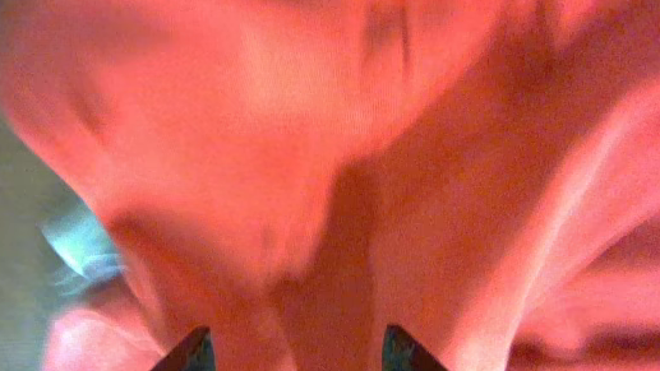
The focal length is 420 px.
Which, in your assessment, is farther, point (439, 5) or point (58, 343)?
point (58, 343)

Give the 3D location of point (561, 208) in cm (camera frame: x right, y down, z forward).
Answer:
(8.6, 0.9, 15.9)

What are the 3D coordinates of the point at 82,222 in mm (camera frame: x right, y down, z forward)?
(-102, 15, 163)

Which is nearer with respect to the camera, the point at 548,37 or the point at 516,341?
the point at 548,37

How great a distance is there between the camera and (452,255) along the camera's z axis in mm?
163

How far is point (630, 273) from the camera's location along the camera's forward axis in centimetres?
17.5

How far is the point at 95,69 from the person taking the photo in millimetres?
148

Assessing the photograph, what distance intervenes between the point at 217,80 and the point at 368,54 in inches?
2.18

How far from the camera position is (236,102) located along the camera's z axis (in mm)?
153

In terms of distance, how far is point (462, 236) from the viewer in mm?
162

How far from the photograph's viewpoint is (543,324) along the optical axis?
0.586ft

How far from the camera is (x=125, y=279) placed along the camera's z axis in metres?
0.170

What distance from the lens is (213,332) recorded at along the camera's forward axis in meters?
0.171

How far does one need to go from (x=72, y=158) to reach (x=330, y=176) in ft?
0.332

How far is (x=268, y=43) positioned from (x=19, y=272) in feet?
0.472

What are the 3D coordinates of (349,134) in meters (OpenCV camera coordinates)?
(0.007, -0.019, 0.157)

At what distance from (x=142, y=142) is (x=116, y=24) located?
4.2 cm

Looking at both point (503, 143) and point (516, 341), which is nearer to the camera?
point (503, 143)

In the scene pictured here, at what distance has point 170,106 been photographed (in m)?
0.152

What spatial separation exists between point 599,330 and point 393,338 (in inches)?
5.61

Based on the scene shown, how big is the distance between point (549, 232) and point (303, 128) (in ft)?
0.331
